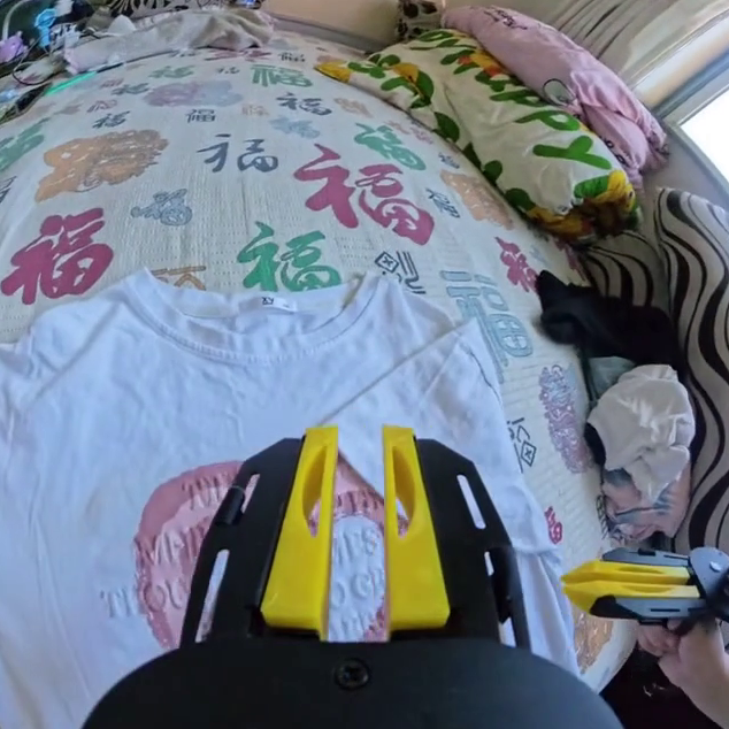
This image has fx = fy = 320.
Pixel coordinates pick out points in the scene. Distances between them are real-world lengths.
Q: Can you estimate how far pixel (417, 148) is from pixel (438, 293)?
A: The distance from pixel (438, 293) to pixel (417, 148) is 19.0 inches.
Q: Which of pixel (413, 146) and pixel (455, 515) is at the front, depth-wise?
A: In the depth comparison of pixel (413, 146) and pixel (455, 515), the closer one is pixel (455, 515).
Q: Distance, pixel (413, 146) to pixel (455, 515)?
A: The actual distance between pixel (413, 146) and pixel (455, 515) is close to 32.4 inches.
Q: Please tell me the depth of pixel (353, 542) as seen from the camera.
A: Pixel (353, 542) has a depth from the camera of 9.6 inches.
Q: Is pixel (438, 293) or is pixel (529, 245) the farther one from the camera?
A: Between pixel (529, 245) and pixel (438, 293), the one that lies farther from the camera is pixel (529, 245).
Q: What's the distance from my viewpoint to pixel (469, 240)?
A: In this image, the depth of pixel (469, 240) is roughly 21.8 inches.
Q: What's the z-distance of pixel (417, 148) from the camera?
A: Looking through the camera, pixel (417, 148) is about 26.8 inches away.
